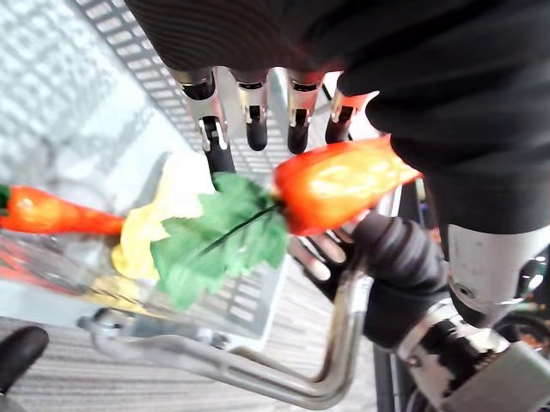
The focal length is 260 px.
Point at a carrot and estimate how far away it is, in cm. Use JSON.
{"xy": [329, 184], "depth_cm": 14.1}
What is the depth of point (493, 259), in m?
0.103
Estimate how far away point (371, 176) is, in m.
0.148
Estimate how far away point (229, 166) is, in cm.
16.9
